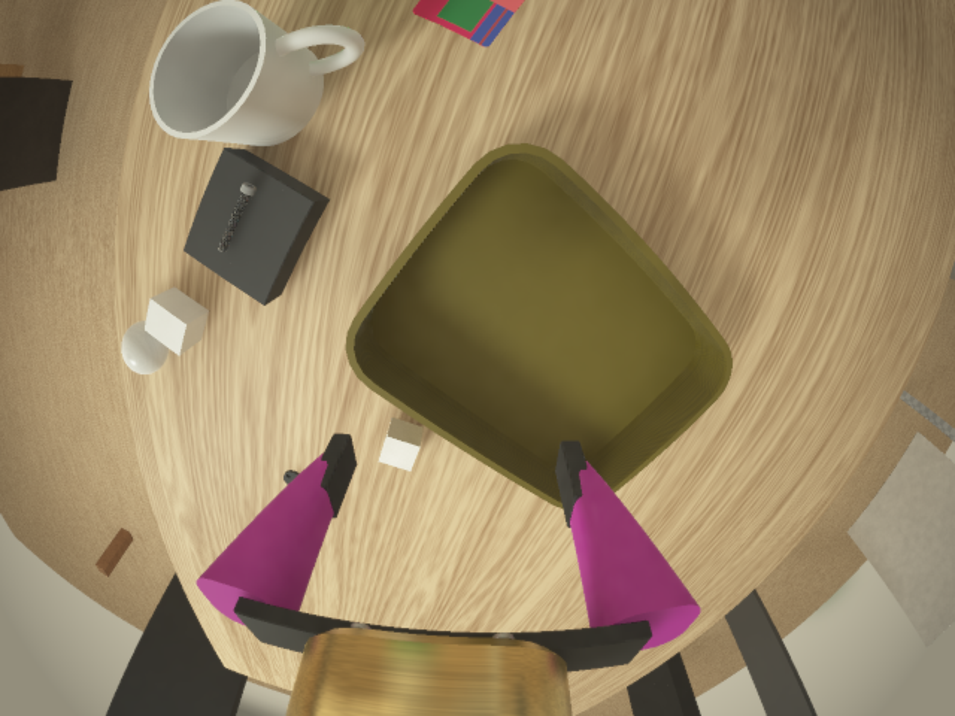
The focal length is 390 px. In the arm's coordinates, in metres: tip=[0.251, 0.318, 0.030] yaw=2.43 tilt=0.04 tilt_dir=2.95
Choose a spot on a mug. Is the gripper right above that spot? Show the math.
Mug: pixel (226, 66)
Going straight down, the gripper lands at: (459, 355)
Error right in the picture ≈ -0.147 m
Error up in the picture ≈ 0.202 m
Picture right, in the arm's axes = (cos(yaw), sin(yaw)) = (cos(2.43), sin(2.43)) = (-0.757, 0.653)
Picture up, in the arm's axes = (-sin(yaw), cos(yaw)) = (-0.653, -0.757)
Move = error right × picture right + error up × picture up = -0.147 × (-0.757, 0.653) + 0.202 × (-0.653, -0.757) = (-0.021, -0.249) m
Target = tip + move = (0.251, 0.318) + (-0.021, -0.249) = (0.230, 0.069) m
Length of the move = √((-0.021)² + (-0.249)²) = 0.250 m
Lined up (within 0.02 m)? 0.250 ≥ 0.02, so no
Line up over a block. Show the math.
Block: pixel (402, 443)
Going straight down, the gripper lands at: (459, 355)
Error right in the picture ≈ -0.040 m
Error up in the picture ≈ -0.058 m
Picture right, in the arm's axes = (cos(yaw), sin(yaw)) = (cos(2.43), sin(2.43)) = (-0.757, 0.653)
Picture up, in the arm's axes = (-sin(yaw), cos(yaw)) = (-0.653, -0.757)
Move = error right × picture right + error up × picture up = -0.040 × (-0.757, 0.653) + (-0.058) × (-0.653, -0.757) = (0.068, 0.018) m
Target = tip + move = (0.251, 0.318) + (0.068, 0.018) = (0.319, 0.336) m
Length of the move = √(0.068² + 0.018²) = 0.070 m
Lined up to begin with (within 0.02 m)? 0.070 ≥ 0.02, so no
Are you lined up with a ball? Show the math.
Ball: pixel (142, 349)
Going straight down, the gripper lands at: (459, 355)
Error right in the picture ≈ -0.238 m
Error up in the picture ≈ 0.018 m
Picture right, in the arm's axes = (cos(yaw), sin(yaw)) = (cos(2.43), sin(2.43)) = (-0.757, 0.653)
Picture up, in the arm's axes = (-sin(yaw), cos(yaw)) = (-0.653, -0.757)
Move = error right × picture right + error up × picture up = -0.238 × (-0.757, 0.653) + 0.018 × (-0.653, -0.757) = (0.168, -0.169) m
Target = tip + move = (0.251, 0.318) + (0.168, -0.169) = (0.419, 0.149) m
Length of the move = √(0.168² + (-0.169)²) = 0.238 m
Lined up (within 0.02 m)? 0.238 ≥ 0.02, so no
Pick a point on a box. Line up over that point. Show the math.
Box: pixel (260, 224)
Going straight down, the gripper lands at: (459, 355)
Error right in the picture ≈ -0.117 m
Error up in the picture ≈ 0.094 m
Picture right, in the arm's axes = (cos(yaw), sin(yaw)) = (cos(2.43), sin(2.43)) = (-0.757, 0.653)
Picture up, in the arm's axes = (-sin(yaw), cos(yaw)) = (-0.653, -0.757)
Move = error right × picture right + error up × picture up = -0.117 × (-0.757, 0.653) + 0.094 × (-0.653, -0.757) = (0.027, -0.148) m
Target = tip + move = (0.251, 0.318) + (0.027, -0.148) = (0.278, 0.170) m
Length of the move = √(0.027² + (-0.148)²) = 0.150 m
Lined up to begin with (within 0.02 m)? 0.150 ≥ 0.02, so no
